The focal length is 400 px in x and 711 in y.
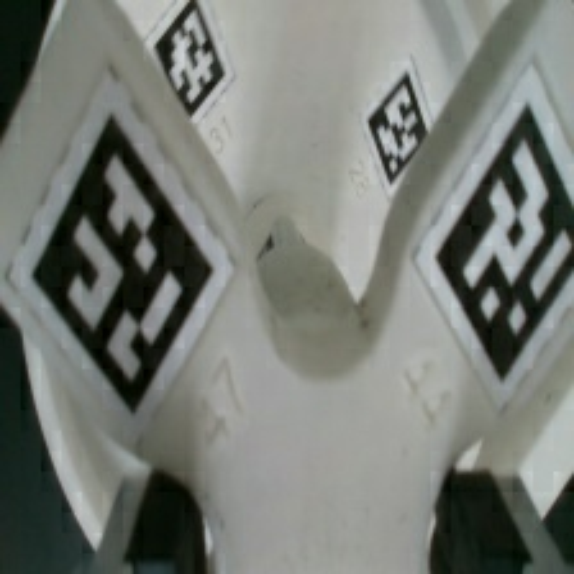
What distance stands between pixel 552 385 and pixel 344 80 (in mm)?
119

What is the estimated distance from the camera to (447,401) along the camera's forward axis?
2.77 inches

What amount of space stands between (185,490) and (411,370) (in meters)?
0.041

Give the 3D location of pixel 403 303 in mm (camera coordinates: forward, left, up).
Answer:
(66, -18, -2)

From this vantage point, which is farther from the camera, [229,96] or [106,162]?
[229,96]

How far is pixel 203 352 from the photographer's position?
6.5 centimetres

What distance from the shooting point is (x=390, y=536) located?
0.252 feet

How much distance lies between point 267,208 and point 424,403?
0.099 m

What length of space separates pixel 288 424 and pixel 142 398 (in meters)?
0.024

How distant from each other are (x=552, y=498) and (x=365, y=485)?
152 mm

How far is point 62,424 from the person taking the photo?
0.160 metres

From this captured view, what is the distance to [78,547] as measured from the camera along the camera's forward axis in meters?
0.190

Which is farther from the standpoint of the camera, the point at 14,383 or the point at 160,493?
the point at 14,383

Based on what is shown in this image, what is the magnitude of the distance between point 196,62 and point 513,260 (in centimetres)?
13.3

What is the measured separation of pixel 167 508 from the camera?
0.071m

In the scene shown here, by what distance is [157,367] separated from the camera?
0.213 ft

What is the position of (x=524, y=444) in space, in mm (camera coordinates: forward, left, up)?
(179, -102, -40)

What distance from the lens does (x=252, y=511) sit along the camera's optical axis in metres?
0.073

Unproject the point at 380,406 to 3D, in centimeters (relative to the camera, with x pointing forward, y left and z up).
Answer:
(7.0, -1.5, -1.2)

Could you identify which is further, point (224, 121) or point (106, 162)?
point (224, 121)

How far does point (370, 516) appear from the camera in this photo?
75 mm
